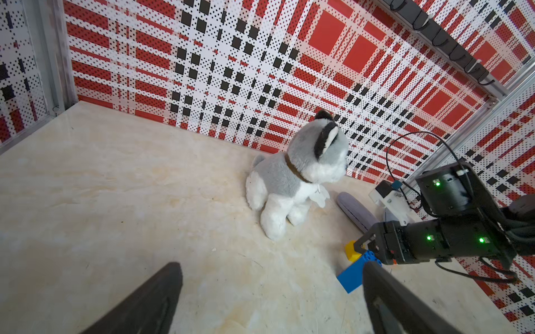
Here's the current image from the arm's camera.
The approach depth from the fingertips to the plush husky at (295, 179) is about 235 mm.
From the hand's current position, the plush husky at (295, 179) is to the right.
The in-plane displacement between the gripper axis and the long blue brick at (351, 276) amounts to 150 mm right and 241 mm down.
Compared with the jaws, the small yellow brick at (353, 251) is off to the right.
